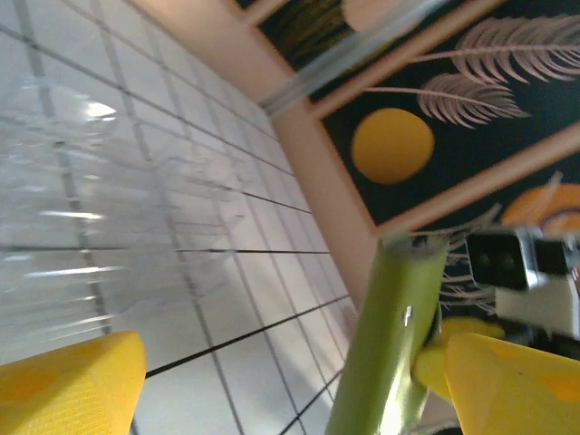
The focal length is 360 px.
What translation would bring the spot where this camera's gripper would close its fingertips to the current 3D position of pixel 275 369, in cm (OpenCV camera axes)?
(-1.5, 13.3, 30.4)

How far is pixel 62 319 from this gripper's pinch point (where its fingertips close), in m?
0.193

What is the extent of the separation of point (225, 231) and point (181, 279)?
12.3cm

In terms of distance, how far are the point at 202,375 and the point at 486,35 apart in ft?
2.830

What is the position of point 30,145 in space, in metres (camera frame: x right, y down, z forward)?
(-0.190, -0.055, 0.261)

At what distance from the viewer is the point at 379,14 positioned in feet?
2.700

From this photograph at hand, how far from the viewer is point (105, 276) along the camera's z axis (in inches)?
10.38

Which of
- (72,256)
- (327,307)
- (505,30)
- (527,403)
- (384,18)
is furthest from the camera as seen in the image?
(384,18)

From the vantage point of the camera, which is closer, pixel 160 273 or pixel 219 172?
pixel 160 273

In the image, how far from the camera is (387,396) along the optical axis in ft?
0.515

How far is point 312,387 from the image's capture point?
1.459ft

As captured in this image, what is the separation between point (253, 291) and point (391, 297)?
306 millimetres

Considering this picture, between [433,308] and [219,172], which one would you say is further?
[219,172]

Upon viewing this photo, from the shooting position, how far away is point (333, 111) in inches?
35.06

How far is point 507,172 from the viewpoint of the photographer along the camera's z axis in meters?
0.724

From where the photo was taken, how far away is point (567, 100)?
69.0 cm

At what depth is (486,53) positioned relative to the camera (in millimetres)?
762

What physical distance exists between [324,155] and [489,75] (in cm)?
39.2

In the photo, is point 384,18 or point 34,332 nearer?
point 34,332

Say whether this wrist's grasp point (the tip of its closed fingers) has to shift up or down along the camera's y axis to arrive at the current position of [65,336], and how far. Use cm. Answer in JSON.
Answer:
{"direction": "down", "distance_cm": 3.8}

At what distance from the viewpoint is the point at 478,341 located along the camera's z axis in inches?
3.30

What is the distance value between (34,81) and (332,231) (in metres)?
0.655

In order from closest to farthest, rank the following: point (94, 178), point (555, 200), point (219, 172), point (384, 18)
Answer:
point (94, 178) → point (219, 172) → point (555, 200) → point (384, 18)

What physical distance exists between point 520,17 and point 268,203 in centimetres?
66.2

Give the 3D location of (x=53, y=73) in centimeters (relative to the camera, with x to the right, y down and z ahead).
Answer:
(-21.1, -13.1, 31.9)

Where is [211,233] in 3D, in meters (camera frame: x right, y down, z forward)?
(-0.089, 0.016, 0.419)

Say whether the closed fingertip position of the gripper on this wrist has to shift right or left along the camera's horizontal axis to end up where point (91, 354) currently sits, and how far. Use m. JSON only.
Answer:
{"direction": "left", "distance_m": 0.044}
